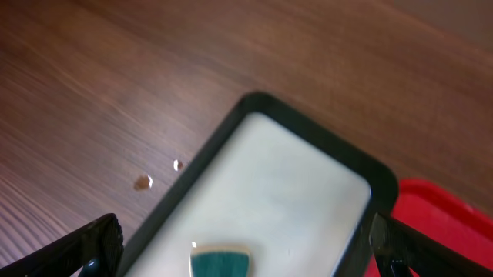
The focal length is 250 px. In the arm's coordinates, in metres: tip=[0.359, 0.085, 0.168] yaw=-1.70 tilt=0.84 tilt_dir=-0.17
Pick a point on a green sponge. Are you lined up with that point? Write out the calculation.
Green sponge: at (216, 261)
Where the gripper would land, going straight down: (237, 234)
Offset right in the image ≈ -0.020 m
Offset up in the image ≈ -0.025 m
Image right, in the arm's axes = (cos(yaw), sin(yaw)) = (cos(-1.70), sin(-1.70)) = (-0.129, -0.992)
Image up, in the arm's axes = (-sin(yaw), cos(yaw)) = (0.992, -0.129)
Move = offset right · image right + offset up · image up = -0.020 · (-0.129, -0.992) + (-0.025) · (0.992, -0.129) = (-0.022, 0.023) m
Goal = tip + move = (0.359, 0.085) + (-0.022, 0.023) = (0.337, 0.108) m
Distance to move = √((-0.022)² + 0.023²) = 0.032 m
Lined up (within 0.02 m)? 0.032 ≥ 0.02, so no
